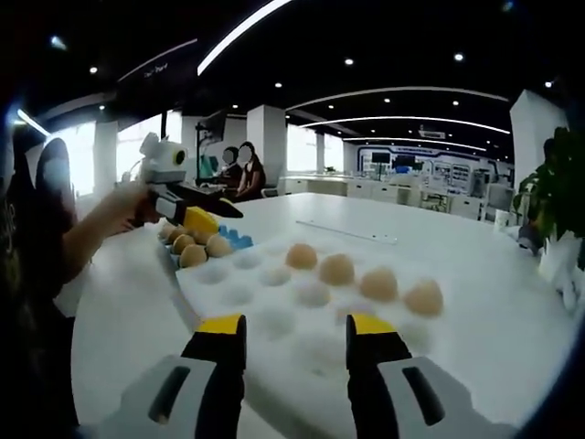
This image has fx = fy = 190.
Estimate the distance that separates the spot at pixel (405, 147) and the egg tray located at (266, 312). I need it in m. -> 7.469 m
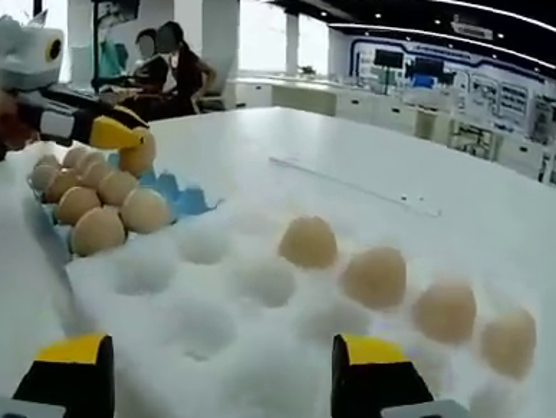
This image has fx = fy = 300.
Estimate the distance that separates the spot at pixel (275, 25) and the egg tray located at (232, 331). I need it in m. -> 6.624 m
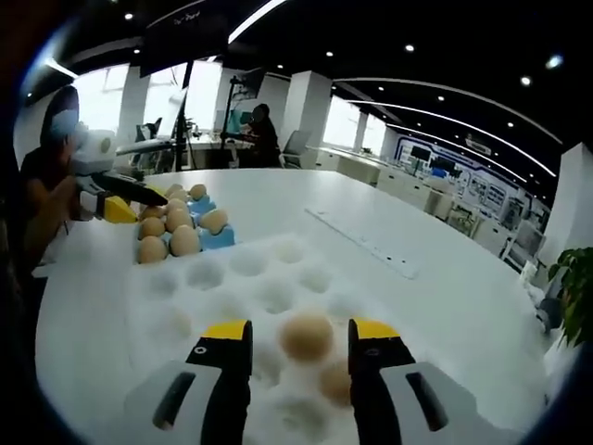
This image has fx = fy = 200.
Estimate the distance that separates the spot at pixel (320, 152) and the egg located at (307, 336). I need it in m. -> 3.580 m
